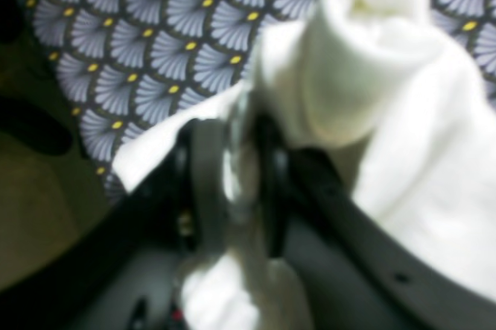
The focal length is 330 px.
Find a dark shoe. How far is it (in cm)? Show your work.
Location: (14, 117)
Edges: (14, 137), (30, 104)
Apparent size = √((30 − 14)² + (137 − 104)²) = 37 px
Physical size ≈ 10.8 cm
Depth = focal length × physical size / apparent size = 330 × 10.8 / 37 = 96.3 cm
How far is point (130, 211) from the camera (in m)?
0.076
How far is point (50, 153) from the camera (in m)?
1.008
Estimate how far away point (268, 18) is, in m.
0.186
